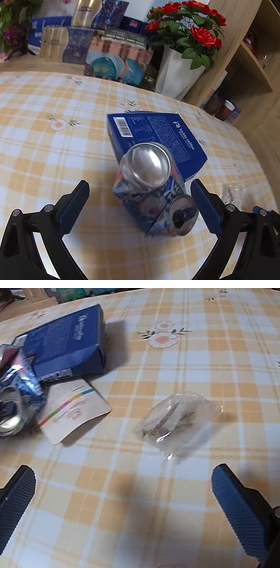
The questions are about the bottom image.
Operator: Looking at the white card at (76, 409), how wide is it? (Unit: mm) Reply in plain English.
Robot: 70mm, roughly.
